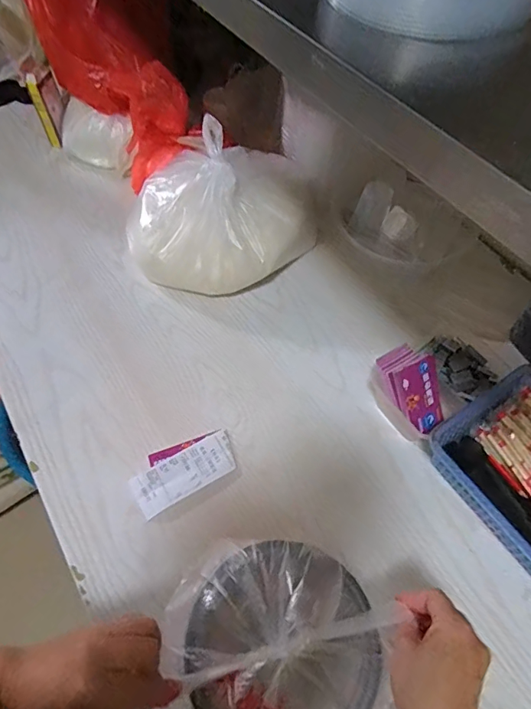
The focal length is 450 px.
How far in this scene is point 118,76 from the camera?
722 millimetres

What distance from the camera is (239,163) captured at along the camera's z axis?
670 millimetres

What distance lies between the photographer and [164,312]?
2.257ft

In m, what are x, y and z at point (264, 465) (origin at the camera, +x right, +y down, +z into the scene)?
(-0.001, 0.139, 0.567)

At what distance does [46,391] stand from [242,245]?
335 mm

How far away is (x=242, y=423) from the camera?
1.953 feet

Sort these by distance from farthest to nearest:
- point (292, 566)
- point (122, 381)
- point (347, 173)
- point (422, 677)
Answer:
1. point (347, 173)
2. point (122, 381)
3. point (292, 566)
4. point (422, 677)

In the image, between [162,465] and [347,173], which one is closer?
[162,465]

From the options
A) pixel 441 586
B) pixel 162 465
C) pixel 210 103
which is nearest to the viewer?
pixel 441 586

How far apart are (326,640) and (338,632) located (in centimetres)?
1.3

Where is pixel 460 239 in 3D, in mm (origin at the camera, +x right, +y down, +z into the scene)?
(285, -169, 662)

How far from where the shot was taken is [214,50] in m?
0.766

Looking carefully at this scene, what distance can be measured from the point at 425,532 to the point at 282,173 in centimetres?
54.5

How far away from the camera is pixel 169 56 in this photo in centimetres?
78.1

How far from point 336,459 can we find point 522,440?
220 millimetres

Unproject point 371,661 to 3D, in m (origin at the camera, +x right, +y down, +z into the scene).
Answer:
(0.089, 0.258, 0.379)

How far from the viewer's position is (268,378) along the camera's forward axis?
0.632m

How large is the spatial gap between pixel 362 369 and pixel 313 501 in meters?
0.196

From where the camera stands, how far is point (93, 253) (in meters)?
0.730

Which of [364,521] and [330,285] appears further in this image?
[330,285]

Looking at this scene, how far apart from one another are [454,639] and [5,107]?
1.098 metres

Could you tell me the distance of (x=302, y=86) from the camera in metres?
0.649

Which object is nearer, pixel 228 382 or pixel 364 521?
pixel 364 521
